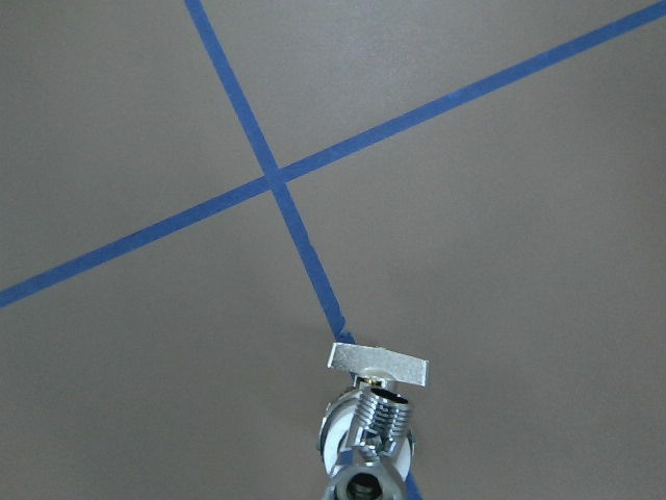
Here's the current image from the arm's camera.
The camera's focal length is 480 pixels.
Q1. What's the distance to the surface at (650,275) from the camera position? A rough figure will do. Tell me briefly.
A1. About 28cm.

Q2. Distance of the surface at (355,35) from the lens? A rough figure will do. Answer in a sentence.
A2. The camera is 32cm from the surface at (355,35).

Q3. Is the surface at (418,19) more distant from the camera than 60cm? Write 1 for yes and 0 for no.
A3. 0

Q4. Quick one: depth of the surface at (71,172)? A rough figure will do. Answer in a sentence.
A4. It's 31cm away.

Q5. Depth of the surface at (524,282) from the viewer? A rough figure will do. Answer in a sentence.
A5. That's 29cm.

Q6. How far away does the surface at (553,434) sit from the point where this was shot? A rough figure will do. Answer in a sentence.
A6. That's 27cm.

Q7. How far off is the surface at (324,190) from whoever took this picture? A rough figure will do. Tell me briefly.
A7. 30cm from the camera.

